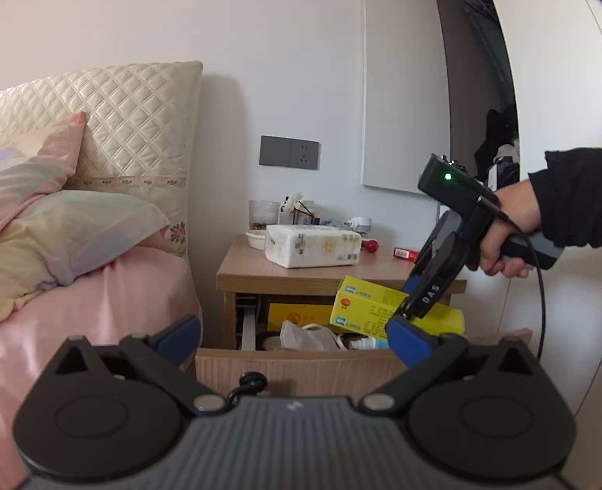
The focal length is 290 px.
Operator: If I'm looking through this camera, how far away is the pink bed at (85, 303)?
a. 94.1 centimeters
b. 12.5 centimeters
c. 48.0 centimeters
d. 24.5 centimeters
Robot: d
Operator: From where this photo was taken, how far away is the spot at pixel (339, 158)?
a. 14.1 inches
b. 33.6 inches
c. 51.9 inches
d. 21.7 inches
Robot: b
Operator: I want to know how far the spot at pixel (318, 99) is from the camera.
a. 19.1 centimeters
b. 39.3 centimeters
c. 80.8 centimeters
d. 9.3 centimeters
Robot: c
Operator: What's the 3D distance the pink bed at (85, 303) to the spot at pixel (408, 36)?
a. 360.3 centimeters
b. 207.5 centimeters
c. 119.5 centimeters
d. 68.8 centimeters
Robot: c
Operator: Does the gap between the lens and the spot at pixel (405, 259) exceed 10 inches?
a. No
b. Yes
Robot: b
